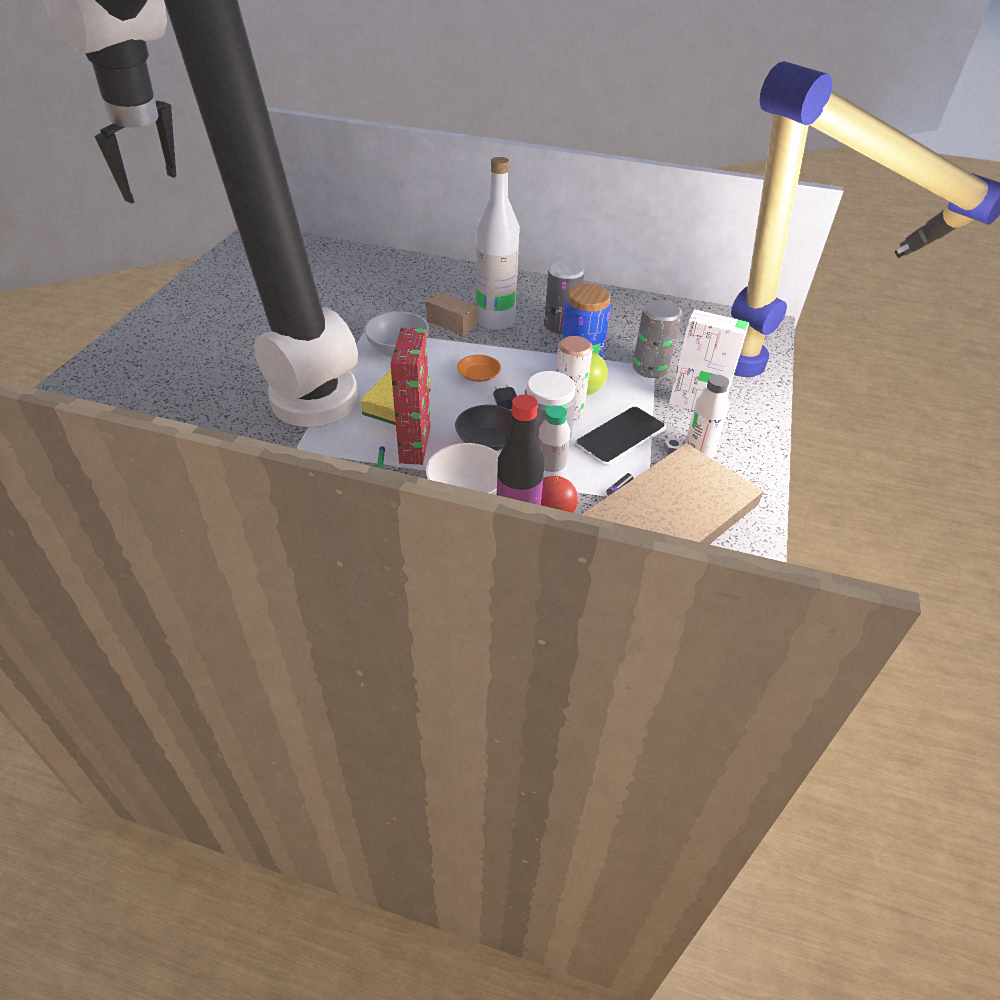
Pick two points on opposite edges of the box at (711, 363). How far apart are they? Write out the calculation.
Real span ≈ 8.6 cm
Endpoints: (680, 356), (734, 369)
Span in the image = sqrt((734 - 680)^2 + (369 - 356)^2) = 56 px
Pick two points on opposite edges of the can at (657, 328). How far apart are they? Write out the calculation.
Real span ≈ 13.4 cm
Endpoints: (647, 377), (664, 300)
Span in the image = sqrt((664 - 647)^2 + (377 - 300)^2) = 79 px
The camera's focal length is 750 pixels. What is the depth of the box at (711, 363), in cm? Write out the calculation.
Depth = focal length * real span / span in the image = 750 * 8.6 / 56 = 115.2 cm
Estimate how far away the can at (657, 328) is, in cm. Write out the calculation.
Depth = focal length * real span / span in the image = 750 * 13.4 / 79 = 127.2 cm
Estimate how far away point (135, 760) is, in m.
1.326
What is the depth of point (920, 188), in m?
4.261
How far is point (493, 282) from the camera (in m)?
1.360
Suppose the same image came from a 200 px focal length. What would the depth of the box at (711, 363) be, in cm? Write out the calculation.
Depth = focal length * real span / span in the image = 200 * 8.6 / 56 = 30.7 cm
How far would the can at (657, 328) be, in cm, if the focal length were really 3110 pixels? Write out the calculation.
Depth = focal length * real span / span in the image = 3110 * 13.4 / 79 = 527.5 cm
